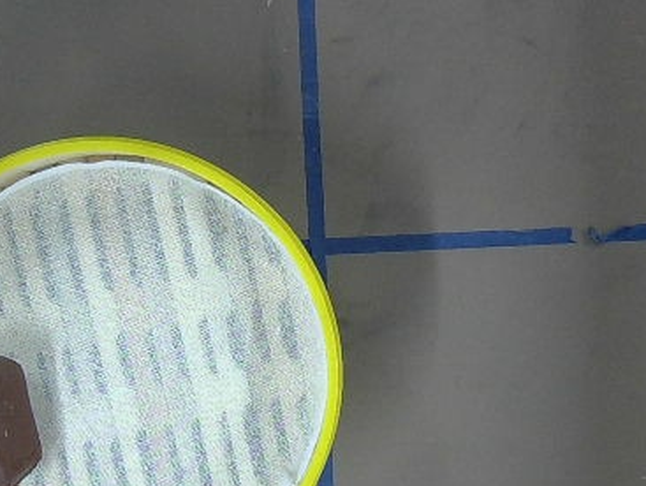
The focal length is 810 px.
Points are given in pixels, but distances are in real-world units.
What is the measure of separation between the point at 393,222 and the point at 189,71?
0.493ft

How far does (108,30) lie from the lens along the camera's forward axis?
0.483 meters

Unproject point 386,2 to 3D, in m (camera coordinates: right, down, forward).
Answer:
(0.037, -0.140, 0.489)

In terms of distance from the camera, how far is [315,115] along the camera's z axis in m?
0.490

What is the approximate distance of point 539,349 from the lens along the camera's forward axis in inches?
19.73

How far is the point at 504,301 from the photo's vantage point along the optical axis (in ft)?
1.637

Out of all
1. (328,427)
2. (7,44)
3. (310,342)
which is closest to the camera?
(328,427)

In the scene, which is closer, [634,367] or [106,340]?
[106,340]

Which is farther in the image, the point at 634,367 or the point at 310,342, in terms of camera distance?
the point at 634,367

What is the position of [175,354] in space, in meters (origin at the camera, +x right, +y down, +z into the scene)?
(-0.080, 0.060, 0.435)

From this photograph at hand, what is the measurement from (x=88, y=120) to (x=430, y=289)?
0.228 meters

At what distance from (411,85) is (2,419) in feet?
0.965

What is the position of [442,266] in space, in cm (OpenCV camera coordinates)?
(7.3, 1.5, 49.7)

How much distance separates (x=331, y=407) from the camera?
39.5 centimetres

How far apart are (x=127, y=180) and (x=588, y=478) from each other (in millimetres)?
334

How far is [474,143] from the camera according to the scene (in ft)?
1.623

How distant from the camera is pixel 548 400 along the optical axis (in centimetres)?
50.3

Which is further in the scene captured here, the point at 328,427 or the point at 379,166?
the point at 379,166

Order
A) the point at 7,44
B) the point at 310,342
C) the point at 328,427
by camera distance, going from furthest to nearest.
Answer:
1. the point at 7,44
2. the point at 310,342
3. the point at 328,427

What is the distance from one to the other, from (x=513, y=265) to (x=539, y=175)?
0.184 feet

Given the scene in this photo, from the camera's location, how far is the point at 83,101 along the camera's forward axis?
1.589 feet

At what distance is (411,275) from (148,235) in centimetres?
16.3

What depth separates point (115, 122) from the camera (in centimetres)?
48.5
